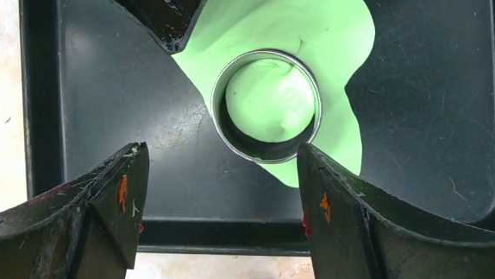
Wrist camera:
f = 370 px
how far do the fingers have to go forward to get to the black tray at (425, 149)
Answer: 5.5 centimetres ahead.
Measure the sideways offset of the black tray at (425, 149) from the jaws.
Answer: About 13.6 centimetres right, I think.
